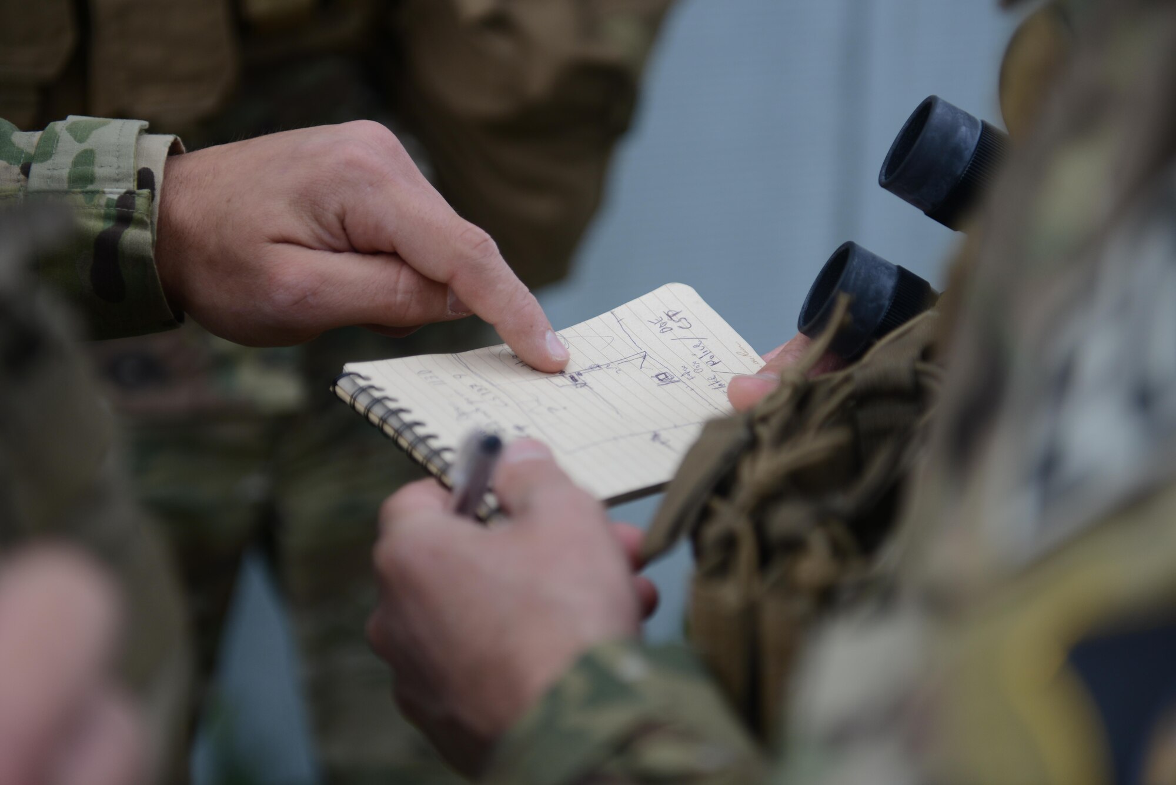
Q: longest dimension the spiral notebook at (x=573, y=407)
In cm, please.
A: 15.3 centimetres.
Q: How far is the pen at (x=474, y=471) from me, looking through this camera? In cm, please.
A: 42.6 centimetres.
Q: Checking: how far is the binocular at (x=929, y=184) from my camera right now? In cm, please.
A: 47.5 centimetres.
